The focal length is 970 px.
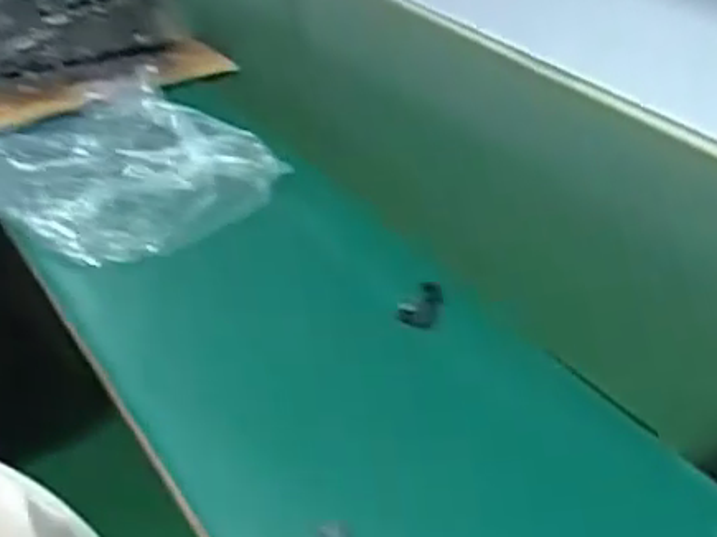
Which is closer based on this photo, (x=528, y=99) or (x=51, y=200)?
(x=51, y=200)

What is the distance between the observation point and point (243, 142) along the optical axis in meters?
1.140

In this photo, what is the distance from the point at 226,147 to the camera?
1.138 metres

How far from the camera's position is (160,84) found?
1.327 meters

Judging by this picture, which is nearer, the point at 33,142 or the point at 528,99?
the point at 33,142

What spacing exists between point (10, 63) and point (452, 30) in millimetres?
662

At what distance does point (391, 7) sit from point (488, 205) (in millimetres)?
405

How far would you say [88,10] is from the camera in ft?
4.178

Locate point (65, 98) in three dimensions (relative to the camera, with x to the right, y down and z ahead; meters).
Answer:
(-0.389, -0.226, 1.288)

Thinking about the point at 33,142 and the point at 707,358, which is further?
the point at 707,358

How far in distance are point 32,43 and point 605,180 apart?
851 mm

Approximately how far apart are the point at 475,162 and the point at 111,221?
2.675 ft

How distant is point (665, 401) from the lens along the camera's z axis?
1.673m

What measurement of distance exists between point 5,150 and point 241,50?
1053 mm

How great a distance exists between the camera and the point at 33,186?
1059mm

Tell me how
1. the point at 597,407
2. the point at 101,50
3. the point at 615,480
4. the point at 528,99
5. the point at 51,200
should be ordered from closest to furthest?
the point at 615,480, the point at 597,407, the point at 51,200, the point at 101,50, the point at 528,99

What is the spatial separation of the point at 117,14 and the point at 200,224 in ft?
1.255

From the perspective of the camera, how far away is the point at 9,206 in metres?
1.086

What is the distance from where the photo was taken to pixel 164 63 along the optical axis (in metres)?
1.362

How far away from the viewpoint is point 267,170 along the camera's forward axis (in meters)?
1.114

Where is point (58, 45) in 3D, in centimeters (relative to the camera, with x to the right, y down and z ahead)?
(-39.6, -29.5, 128.1)

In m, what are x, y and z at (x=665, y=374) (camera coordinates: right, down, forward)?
(0.516, 0.179, 1.647)

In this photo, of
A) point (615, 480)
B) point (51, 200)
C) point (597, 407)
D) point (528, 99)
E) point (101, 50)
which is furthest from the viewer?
point (528, 99)
